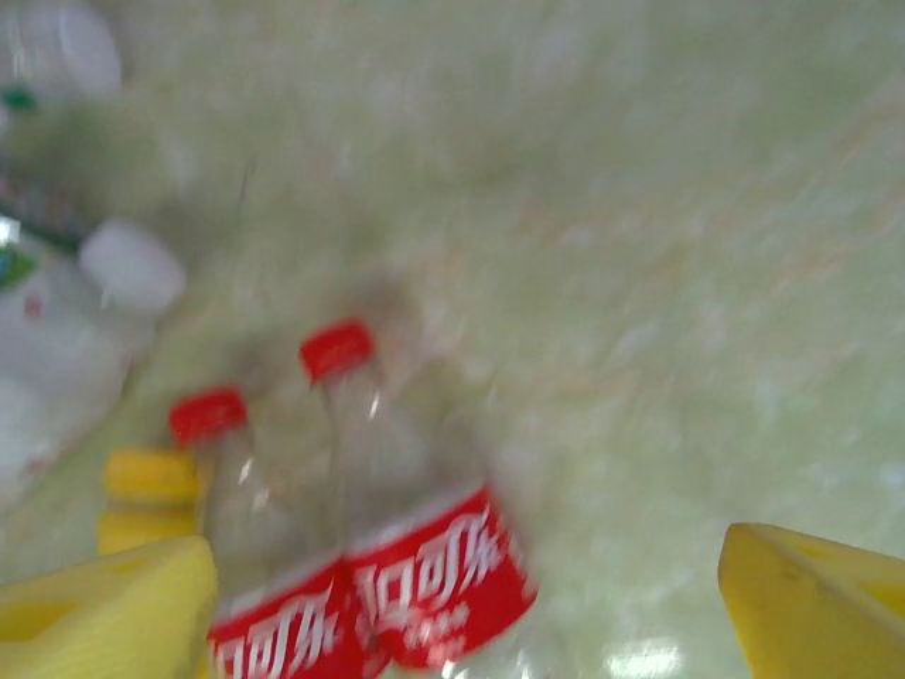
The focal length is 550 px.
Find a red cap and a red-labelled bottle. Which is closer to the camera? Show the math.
Red cap: at (341, 347), depth ≈ 23.4 cm
Red-labelled bottle: at (447, 593), depth ≈ 18.7 cm
Depths: 18.7 < 23.4
Closer: red-labelled bottle
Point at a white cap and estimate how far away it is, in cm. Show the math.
Location: (130, 265)
Opposite edges: (107, 293), (159, 241)
Size in pixels = √((159 − 107)² + (293 − 241)²) = 74 px
Real size ≈ 3.0 cm
Distance from the camera = focal length × real size / size in pixels = 550 × 3.0 / 74 = 22.3 cm
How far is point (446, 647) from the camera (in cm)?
18.4
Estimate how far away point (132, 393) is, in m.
0.271
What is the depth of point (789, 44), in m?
0.249
